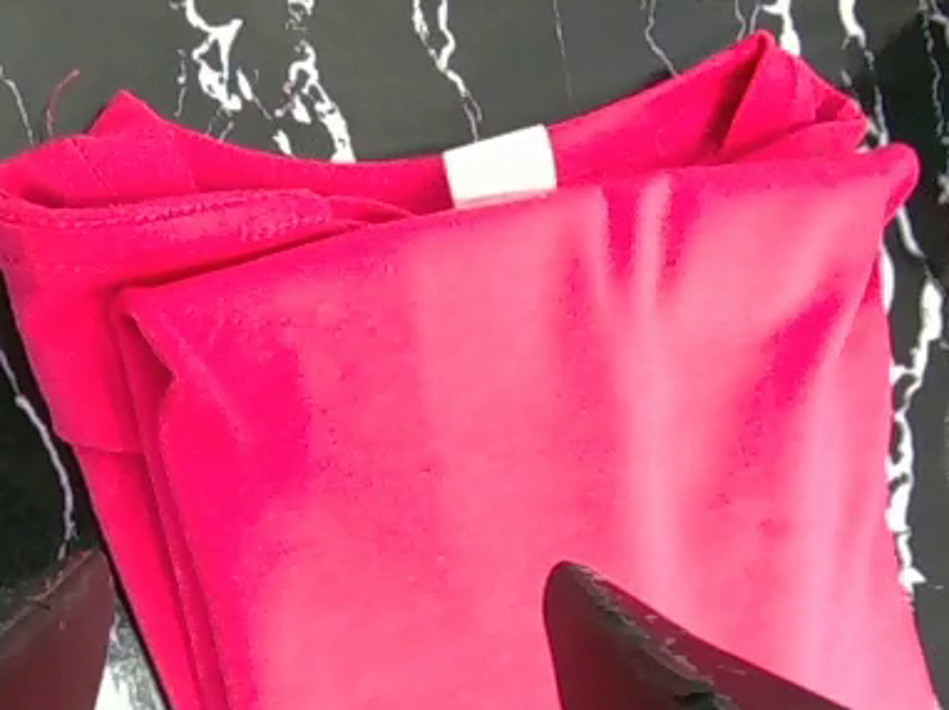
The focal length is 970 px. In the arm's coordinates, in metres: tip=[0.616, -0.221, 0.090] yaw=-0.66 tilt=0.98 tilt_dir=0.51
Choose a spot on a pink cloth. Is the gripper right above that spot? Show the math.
Pink cloth: pixel (351, 400)
Going straight down, the gripper lands at: (225, 568)
Gap right in the picture ≈ 0.025 m
Gap up in the picture ≈ 0.032 m
Picture right, in the arm's axes = (cos(yaw), sin(yaw)) = (cos(-0.66), sin(-0.66)) = (0.790, -0.613)
Picture up, in the arm's axes = (-sin(yaw), cos(yaw)) = (0.613, 0.790)
Move = gap right × picture right + gap up × picture up = 0.025 × (0.790, -0.613) + 0.032 × (0.613, 0.790) = (0.039, 0.010) m
New position = tip + move = (0.616, -0.221) + (0.039, 0.010) = (0.655, -0.211) m
Distance to move = √(0.039² + 0.010²) = 0.040 m
Lined up (within 0.02 m)? 0.040 ≥ 0.02, so no
